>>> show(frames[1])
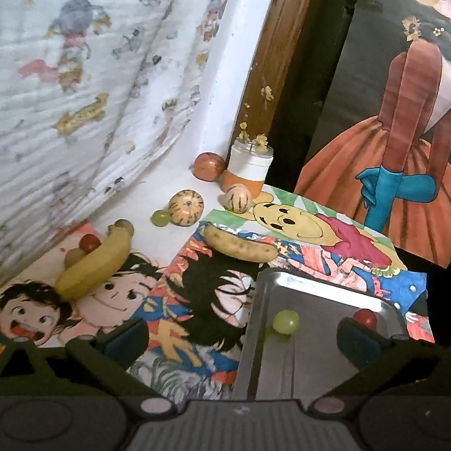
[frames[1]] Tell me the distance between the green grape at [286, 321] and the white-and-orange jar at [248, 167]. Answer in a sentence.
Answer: distance from the green grape at [286, 321] to the white-and-orange jar at [248, 167] is roughly 33.6cm
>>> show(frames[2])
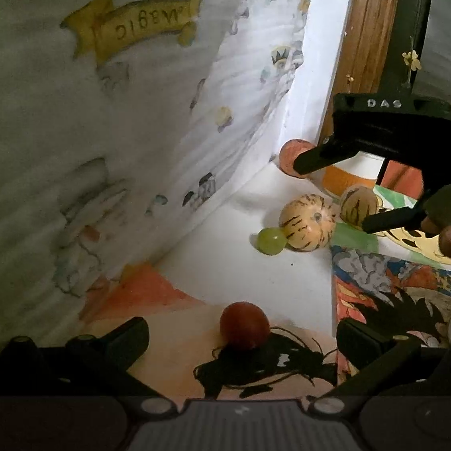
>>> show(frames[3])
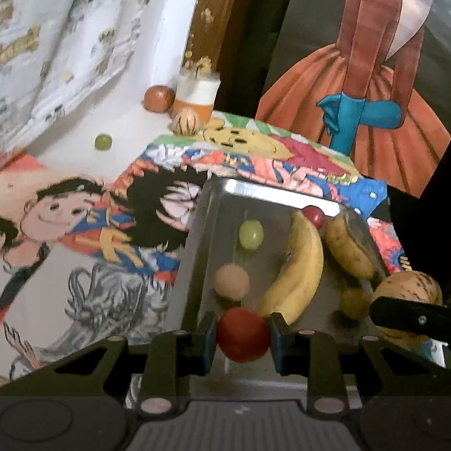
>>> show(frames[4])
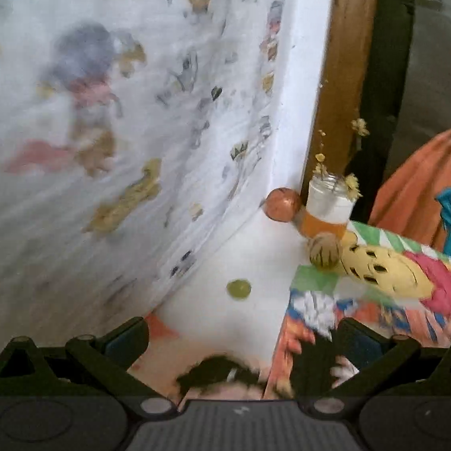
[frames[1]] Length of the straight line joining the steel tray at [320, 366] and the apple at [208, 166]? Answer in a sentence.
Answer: From the steel tray at [320, 366] to the apple at [208, 166] it is 45.0cm.
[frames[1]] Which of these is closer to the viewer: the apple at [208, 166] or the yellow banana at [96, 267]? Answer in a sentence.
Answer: The nearer to the camera, of the apple at [208, 166] and the yellow banana at [96, 267], is the yellow banana.
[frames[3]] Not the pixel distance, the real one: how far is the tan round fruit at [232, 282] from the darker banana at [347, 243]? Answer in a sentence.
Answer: Measured point to point, the tan round fruit at [232, 282] and the darker banana at [347, 243] are 13.3cm apart.
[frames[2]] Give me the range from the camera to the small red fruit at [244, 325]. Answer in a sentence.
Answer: The estimated depth of the small red fruit at [244, 325] from the camera is 15.5cm.
